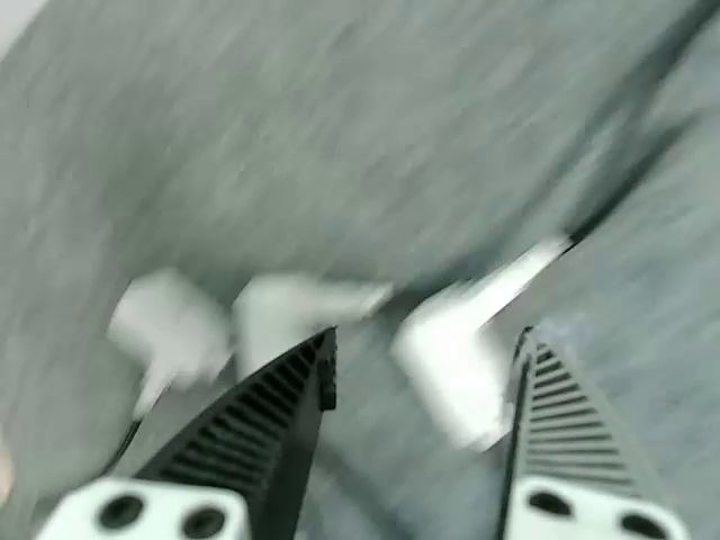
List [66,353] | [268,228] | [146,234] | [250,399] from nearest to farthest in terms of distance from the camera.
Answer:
[250,399] < [268,228] < [146,234] < [66,353]

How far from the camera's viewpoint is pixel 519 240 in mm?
196

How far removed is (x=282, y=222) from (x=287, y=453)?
0.150 metres

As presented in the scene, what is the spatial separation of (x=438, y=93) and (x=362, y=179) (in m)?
0.045

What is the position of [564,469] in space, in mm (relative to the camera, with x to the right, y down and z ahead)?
(32, 31, 81)

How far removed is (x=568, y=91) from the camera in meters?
0.184

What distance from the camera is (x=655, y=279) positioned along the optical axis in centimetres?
18.1

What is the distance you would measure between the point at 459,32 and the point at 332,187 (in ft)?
0.256

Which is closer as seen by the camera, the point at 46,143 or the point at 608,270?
the point at 608,270

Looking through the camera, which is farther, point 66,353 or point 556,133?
point 66,353

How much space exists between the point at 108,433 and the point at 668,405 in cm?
27.4

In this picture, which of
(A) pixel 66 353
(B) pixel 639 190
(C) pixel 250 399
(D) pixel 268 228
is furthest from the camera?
(A) pixel 66 353

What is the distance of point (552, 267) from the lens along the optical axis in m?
0.193

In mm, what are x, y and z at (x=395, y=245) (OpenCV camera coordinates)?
(15, -11, 213)

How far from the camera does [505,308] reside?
200 millimetres

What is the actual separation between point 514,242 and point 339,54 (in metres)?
0.105

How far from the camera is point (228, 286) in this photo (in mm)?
244

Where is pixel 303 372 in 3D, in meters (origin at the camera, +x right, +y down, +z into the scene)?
(-0.013, 0.023, 0.114)

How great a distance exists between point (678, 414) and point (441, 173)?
124 mm

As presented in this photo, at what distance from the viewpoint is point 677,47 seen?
0.559 ft

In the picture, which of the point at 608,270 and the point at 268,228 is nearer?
the point at 608,270

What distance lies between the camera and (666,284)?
0.592 feet

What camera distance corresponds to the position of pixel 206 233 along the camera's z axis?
0.245 metres
